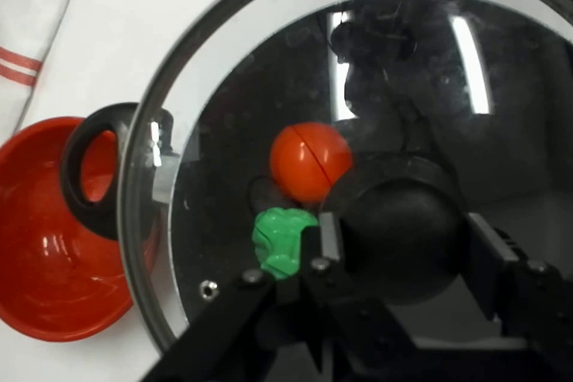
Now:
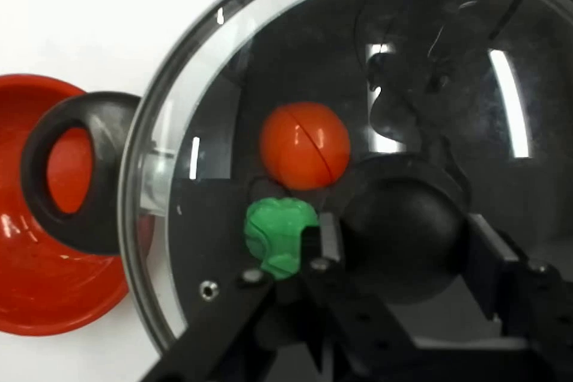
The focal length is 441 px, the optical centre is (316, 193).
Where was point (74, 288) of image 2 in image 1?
[96, 301]
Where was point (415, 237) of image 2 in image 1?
moved
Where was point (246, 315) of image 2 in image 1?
on the gripper
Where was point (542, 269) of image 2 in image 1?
on the gripper
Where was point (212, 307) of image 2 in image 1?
on the gripper
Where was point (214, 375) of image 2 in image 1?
on the gripper
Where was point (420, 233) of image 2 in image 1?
moved
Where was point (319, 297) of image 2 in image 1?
on the gripper
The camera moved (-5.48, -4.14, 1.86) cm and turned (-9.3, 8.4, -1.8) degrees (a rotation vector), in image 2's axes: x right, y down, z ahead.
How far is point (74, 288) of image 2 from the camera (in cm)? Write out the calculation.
In image 1: (96, 301)
Lens distortion: small
Without the rotation = (96, 301) rotated by (9.3, -8.4, 1.8) degrees = (13, 225)
Disparity in y = 225 - 288 = -63 px
Pixels from centre = 225 - 193 = 32 px
Depth = (focal length * move down - pixels from centre * move ahead) / disparity = (441 * (-4.14) - 32 * 1.86) / (-63) = (-1825.74 - 59.52) / (-63) = -1885.26 / (-63) = 29.9 cm
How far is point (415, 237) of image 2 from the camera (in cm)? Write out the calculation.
In image 1: it moved, so can't triangulate
Depth ≈ 15.5 cm
